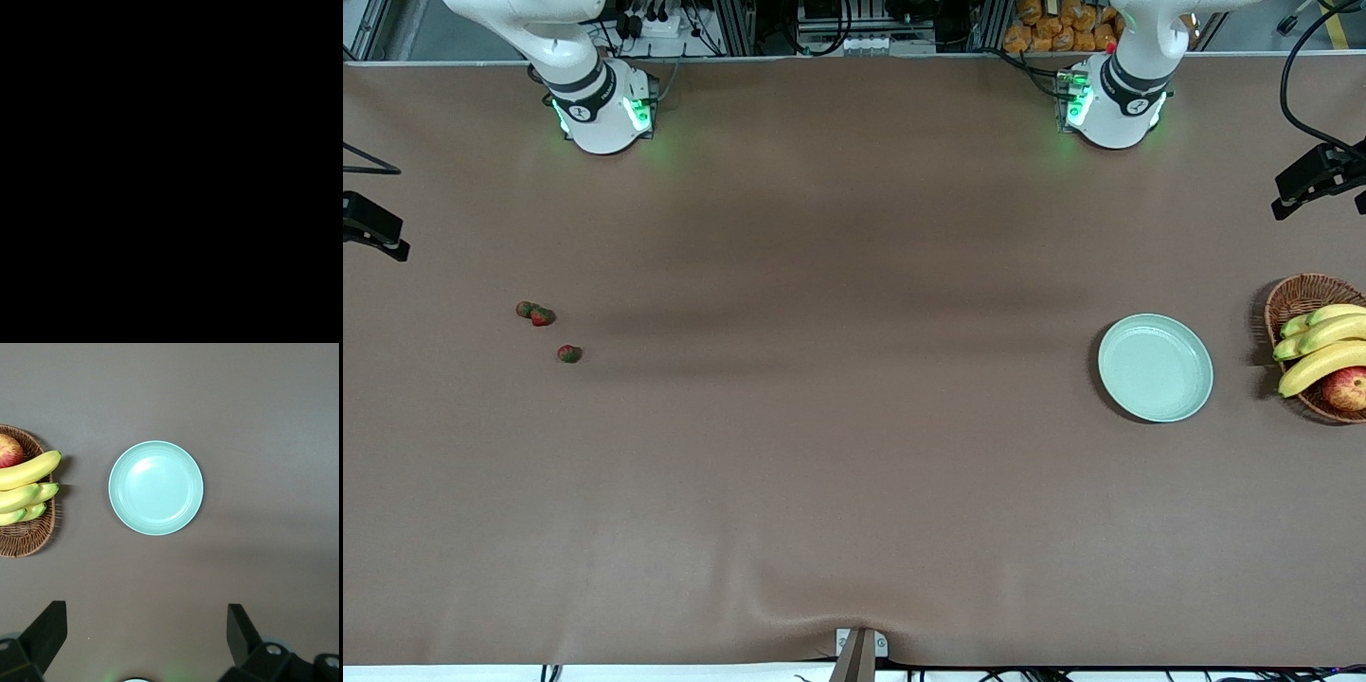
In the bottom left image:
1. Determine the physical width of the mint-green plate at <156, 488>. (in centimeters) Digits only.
20.0
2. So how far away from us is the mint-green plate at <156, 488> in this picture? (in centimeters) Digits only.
59.6
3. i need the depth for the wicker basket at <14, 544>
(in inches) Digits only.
23.8
